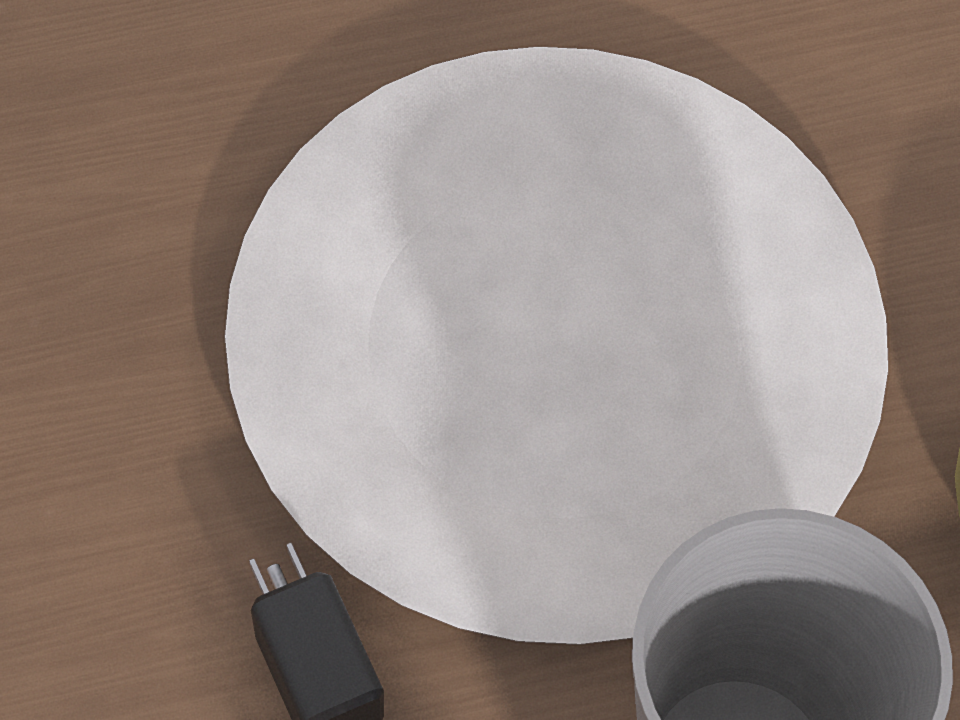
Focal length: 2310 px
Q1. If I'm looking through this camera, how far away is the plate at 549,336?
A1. About 789 millimeters

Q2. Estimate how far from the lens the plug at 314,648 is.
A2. About 704 millimeters

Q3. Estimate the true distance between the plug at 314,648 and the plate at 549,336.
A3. About 148 millimeters

